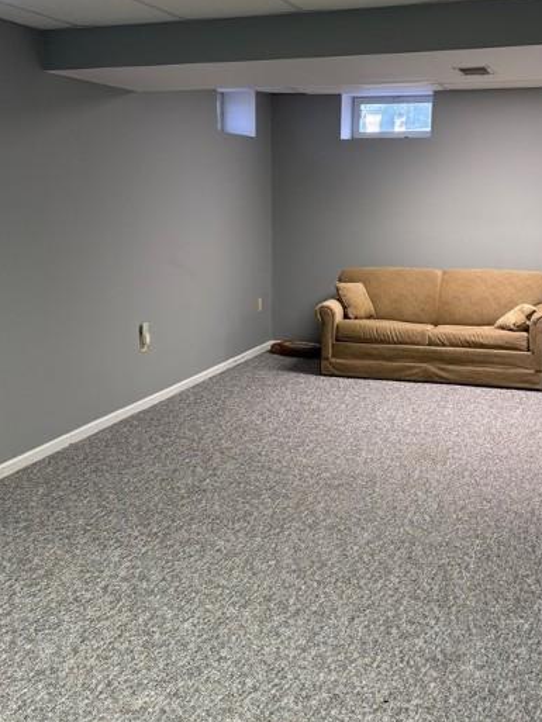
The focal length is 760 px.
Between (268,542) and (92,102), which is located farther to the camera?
(92,102)

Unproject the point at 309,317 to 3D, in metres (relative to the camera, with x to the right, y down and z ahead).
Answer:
(0.35, -0.39, 6.89)

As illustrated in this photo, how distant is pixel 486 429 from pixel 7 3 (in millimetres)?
3360

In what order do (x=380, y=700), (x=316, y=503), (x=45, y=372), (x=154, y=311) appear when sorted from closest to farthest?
(x=380, y=700) → (x=316, y=503) → (x=45, y=372) → (x=154, y=311)

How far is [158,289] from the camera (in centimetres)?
517

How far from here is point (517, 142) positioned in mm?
6062

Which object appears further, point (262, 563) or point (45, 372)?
point (45, 372)

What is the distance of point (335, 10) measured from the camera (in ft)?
10.9

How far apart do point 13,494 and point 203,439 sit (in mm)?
1142

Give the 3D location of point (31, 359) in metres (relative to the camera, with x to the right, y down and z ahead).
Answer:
(-1.26, -0.01, 4.06)

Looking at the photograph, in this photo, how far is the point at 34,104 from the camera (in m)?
3.91

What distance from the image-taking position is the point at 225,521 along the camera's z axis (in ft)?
10.9

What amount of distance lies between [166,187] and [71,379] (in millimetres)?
1551

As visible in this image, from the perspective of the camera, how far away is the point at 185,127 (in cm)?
531

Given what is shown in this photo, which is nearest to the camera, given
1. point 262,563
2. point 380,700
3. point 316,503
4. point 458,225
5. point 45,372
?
point 380,700

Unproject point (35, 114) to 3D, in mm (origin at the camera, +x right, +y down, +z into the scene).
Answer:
(-1191, -1248, 3927)

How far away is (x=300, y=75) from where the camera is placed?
150 inches

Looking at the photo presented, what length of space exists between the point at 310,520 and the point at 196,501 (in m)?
0.56

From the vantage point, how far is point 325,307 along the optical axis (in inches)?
233

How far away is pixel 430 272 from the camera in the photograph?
247 inches

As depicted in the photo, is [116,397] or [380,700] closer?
[380,700]

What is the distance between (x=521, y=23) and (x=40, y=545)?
9.40 feet

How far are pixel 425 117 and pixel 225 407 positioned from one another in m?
3.14
